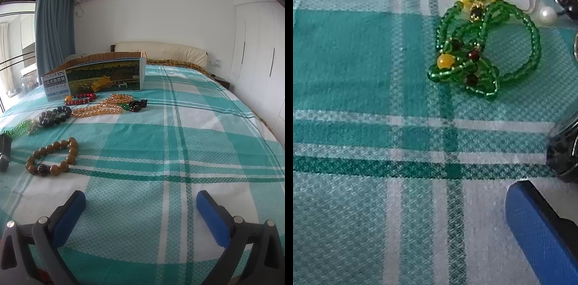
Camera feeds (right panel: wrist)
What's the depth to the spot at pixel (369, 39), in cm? The camera is 15.9 cm from the spot at pixel (369, 39).
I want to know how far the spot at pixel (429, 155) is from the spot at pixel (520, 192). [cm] The distance is about 3.9 cm.
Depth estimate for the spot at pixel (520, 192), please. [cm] 11.1 cm.
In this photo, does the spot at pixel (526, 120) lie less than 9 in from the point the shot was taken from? yes
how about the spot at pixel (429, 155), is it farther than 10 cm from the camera yes
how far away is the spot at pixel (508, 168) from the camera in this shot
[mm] I'd estimate 133 mm.
